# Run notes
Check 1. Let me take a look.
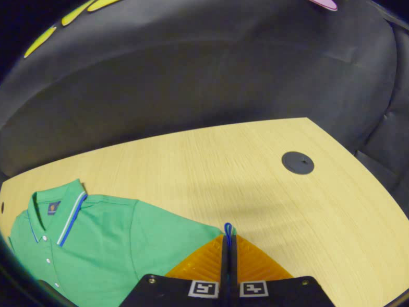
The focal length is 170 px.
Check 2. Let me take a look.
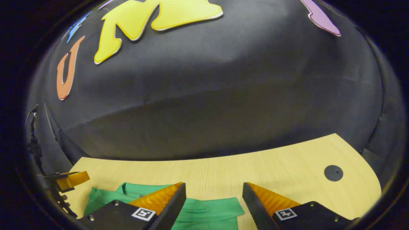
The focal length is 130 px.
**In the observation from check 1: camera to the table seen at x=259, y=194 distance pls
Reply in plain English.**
Depth: 0.183 m.

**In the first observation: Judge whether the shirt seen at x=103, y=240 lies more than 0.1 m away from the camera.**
yes

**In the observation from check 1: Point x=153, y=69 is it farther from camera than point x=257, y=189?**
yes

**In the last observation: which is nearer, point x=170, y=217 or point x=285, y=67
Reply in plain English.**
Looks like point x=170, y=217.

